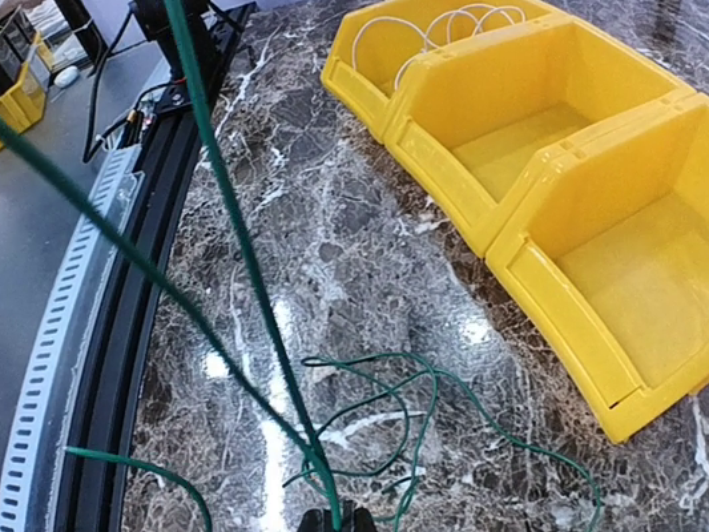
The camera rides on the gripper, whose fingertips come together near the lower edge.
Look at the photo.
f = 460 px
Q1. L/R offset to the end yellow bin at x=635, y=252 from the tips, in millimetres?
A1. right by 185 millimetres

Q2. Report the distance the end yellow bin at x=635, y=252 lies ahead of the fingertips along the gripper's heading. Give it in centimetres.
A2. about 16.7 centimetres

